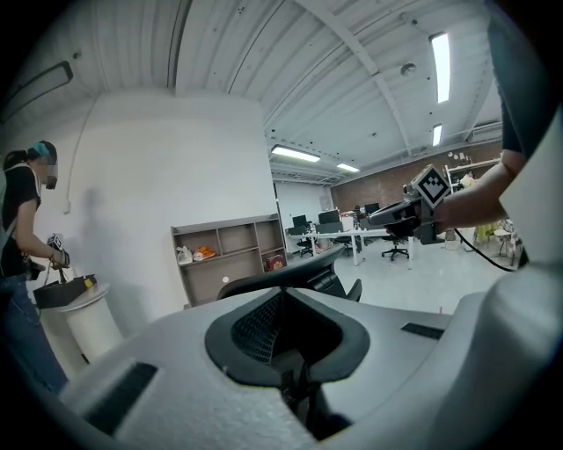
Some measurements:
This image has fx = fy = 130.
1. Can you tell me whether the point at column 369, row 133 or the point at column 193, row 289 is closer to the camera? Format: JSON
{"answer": "point at column 193, row 289"}
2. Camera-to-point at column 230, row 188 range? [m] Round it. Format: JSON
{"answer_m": 1.1}
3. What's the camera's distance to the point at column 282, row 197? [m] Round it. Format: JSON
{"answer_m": 4.7}
